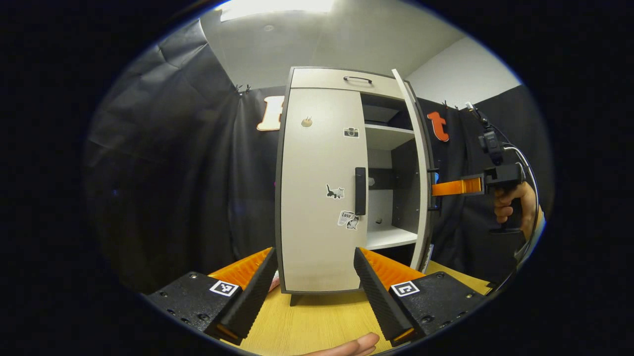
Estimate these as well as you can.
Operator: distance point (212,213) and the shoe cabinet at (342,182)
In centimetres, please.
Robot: 65.8 centimetres
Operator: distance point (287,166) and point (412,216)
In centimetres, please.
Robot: 53.3 centimetres
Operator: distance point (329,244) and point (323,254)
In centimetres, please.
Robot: 4.2 centimetres
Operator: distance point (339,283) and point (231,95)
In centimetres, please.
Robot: 119.5 centimetres
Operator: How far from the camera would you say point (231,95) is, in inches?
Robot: 28.9 inches
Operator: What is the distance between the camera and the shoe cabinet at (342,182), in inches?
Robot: 17.1 inches
